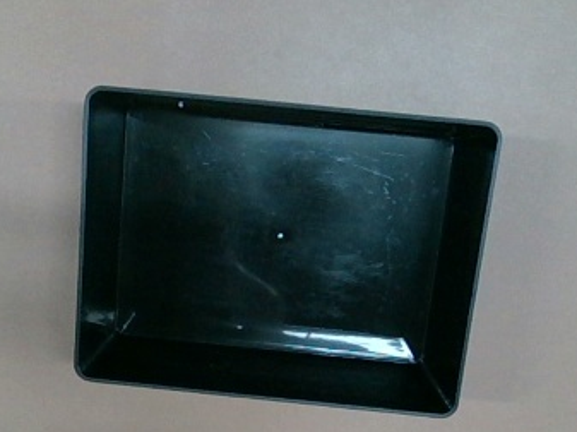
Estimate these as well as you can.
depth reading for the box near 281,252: 0.63 m
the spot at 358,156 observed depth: 0.62 m
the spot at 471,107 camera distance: 0.62 m
